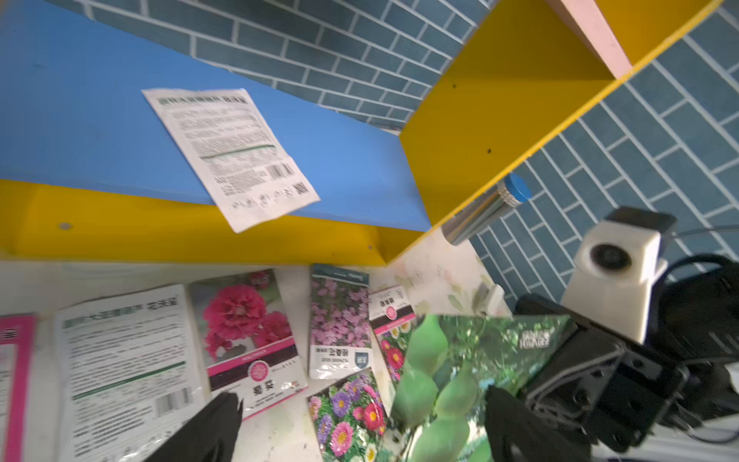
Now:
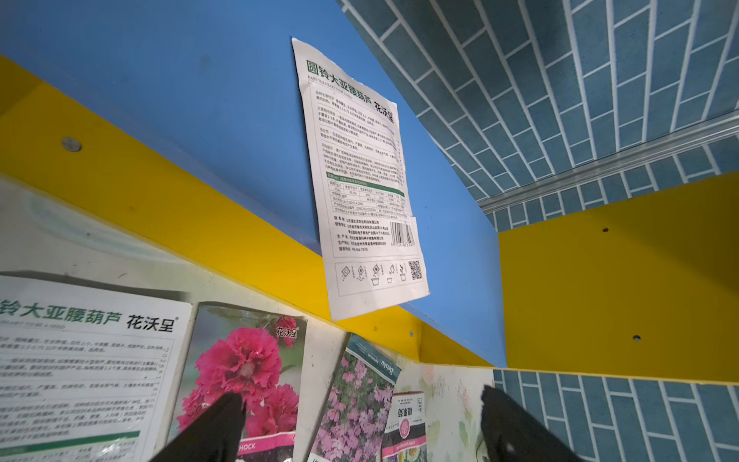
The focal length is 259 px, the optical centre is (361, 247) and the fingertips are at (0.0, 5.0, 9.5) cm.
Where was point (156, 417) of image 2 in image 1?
[191, 352]
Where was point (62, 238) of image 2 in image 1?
[91, 278]
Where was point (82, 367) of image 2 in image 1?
[134, 337]
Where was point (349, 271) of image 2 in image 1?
[239, 204]
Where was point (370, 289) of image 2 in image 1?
[260, 209]
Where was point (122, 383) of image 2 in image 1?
[162, 339]
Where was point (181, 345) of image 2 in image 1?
[187, 309]
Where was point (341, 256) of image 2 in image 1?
[229, 198]
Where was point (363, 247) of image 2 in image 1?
[246, 189]
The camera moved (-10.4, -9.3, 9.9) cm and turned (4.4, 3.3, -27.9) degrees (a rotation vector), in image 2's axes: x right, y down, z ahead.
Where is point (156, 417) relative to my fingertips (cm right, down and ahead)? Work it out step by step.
In image 1: (191, 352)
Lens distortion: small
Corrected for the turn = (191, 352) rotated by (-4.4, -3.3, 27.9) degrees = (128, 277)
Parallax in y = 277 − 417 = -140 px
Pixels from centre = 277 − 247 = 30 px
Depth = (focal length × move down − pixels from centre × move ahead) / parallax = (259 × (-9.3) − 30 × 9.9) / (-140) = (-2408.7 − 297) / (-140) = -2705.7 / (-140) = 19.3 cm
Right of the camera ≈ -15.3 cm
Down from the camera ≈ 11.8 cm
From the fingertips = (right, down, depth) − fingertips = (-15.3, 11.8, 19.3) − (0.0, 5.0, 9.5) = (-15.3, 6.8, 9.8) cm
Is that point where the fingertips would close? no
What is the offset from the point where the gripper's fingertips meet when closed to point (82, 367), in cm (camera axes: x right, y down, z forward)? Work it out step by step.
In image 1: (134, 337)
Lens distortion: small
Corrected for the turn = (134, 337) rotated by (-4.4, -3.3, 27.9) degrees = (81, 234)
Parallax in y = 234 − 367 = -133 px
Pixels from centre = 234 − 247 = -13 px
Depth = (focal length × move down − pixels from centre × move ahead) / parallax = (259 × (-9.3) − (-13) × 9.9) / (-133) = (-2408.7 − (-128.7)) / (-133) = -2280 / (-133) = 17.1 cm
Right of the camera ≈ -18.5 cm
Down from the camera ≈ 7.4 cm
From the fingertips = (right, down, depth) − fingertips = (-18.5, 7.4, 17.1) − (0.0, 5.0, 9.5) = (-18.5, 2.4, 7.6) cm
Is that point where the fingertips would close? no
